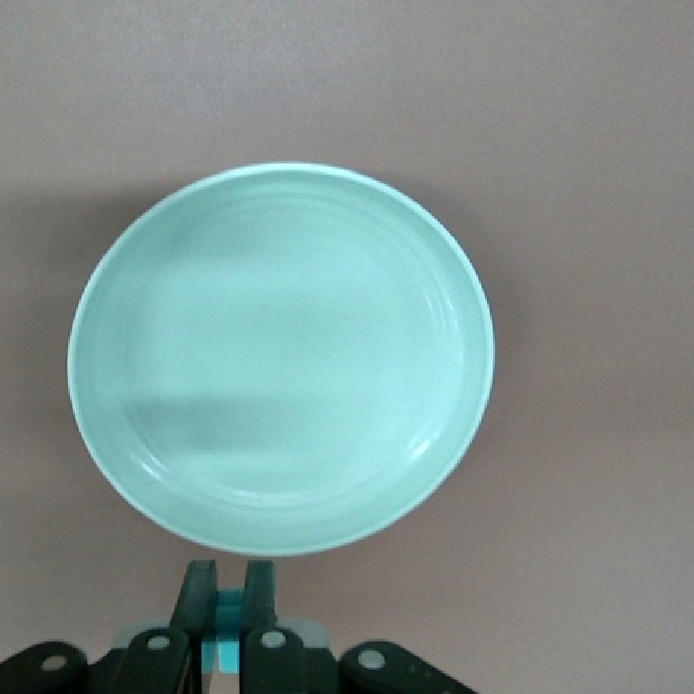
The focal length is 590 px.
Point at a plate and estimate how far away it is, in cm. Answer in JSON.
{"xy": [283, 349], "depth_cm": 29.4}
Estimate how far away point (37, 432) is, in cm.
30.7
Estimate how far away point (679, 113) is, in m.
0.266
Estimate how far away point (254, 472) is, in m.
0.319
